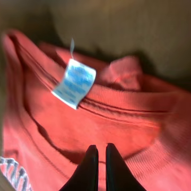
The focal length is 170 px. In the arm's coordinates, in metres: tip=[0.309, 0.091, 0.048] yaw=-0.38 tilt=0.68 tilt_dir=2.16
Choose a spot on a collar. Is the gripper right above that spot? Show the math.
Collar: pixel (122, 98)
Going straight down, the gripper lands at: (130, 139)
Offset right in the picture: about -0.007 m
Offset up in the picture: about 0.031 m
Picture right, in the arm's axes = (cos(yaw), sin(yaw)) = (cos(-0.38), sin(-0.38)) = (0.929, -0.371)
Picture up, in the arm's axes = (-sin(yaw), cos(yaw)) = (0.371, 0.929)
Move = offset right * picture right + offset up * picture up = -0.007 * (0.929, -0.371) + 0.031 * (0.371, 0.929) = (0.005, 0.031) m
Goal = tip + move = (0.309, 0.091) + (0.005, 0.031) = (0.314, 0.122) m
Distance to move = sqrt(0.005^2 + 0.031^2) = 0.031 m
Lined up (within 0.02 m)? 0.031 >= 0.02, so no
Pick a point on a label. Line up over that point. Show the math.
Label: pixel (73, 82)
Going straight down, the gripper lands at: (130, 139)
Offset right in the picture: about -0.051 m
Offset up in the picture: about 0.042 m
Picture right, in the arm's axes = (cos(yaw), sin(yaw)) = (cos(-0.38), sin(-0.38)) = (0.929, -0.371)
Picture up, in the arm's axes = (-sin(yaw), cos(yaw)) = (0.371, 0.929)
Move = offset right * picture right + offset up * picture up = -0.051 * (0.929, -0.371) + 0.042 * (0.371, 0.929) = (-0.032, 0.058) m
Goal = tip + move = (0.309, 0.091) + (-0.032, 0.058) = (0.277, 0.149) m
Distance to move = sqrt((-0.032)^2 + 0.058^2) = 0.066 m
Lined up before the move (within 0.02 m)? 0.066 >= 0.02, so no
